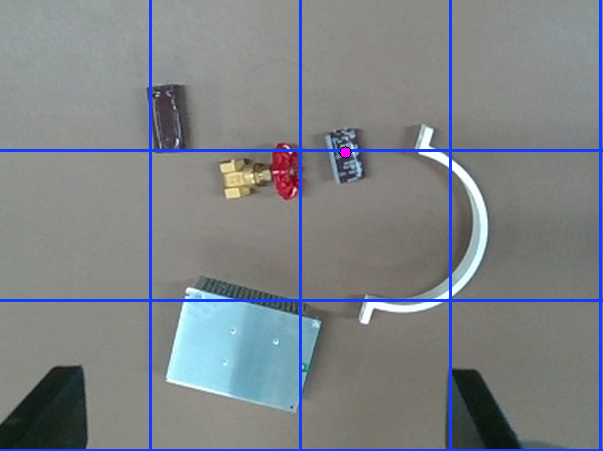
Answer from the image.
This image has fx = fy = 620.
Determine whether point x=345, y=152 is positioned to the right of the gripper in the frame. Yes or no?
Yes
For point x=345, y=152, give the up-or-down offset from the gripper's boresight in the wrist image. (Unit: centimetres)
Up: 4.4 cm
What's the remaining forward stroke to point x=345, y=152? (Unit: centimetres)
40.3 cm
